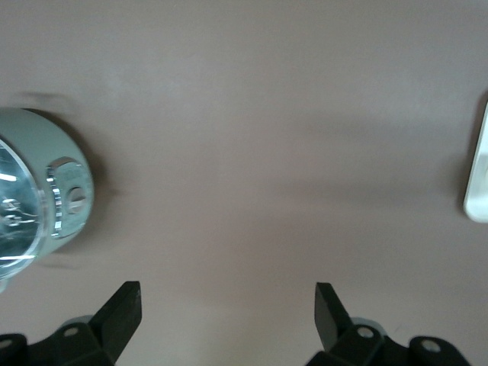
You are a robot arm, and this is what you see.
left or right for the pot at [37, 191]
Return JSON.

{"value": "left"}

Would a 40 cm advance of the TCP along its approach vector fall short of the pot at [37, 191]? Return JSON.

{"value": false}

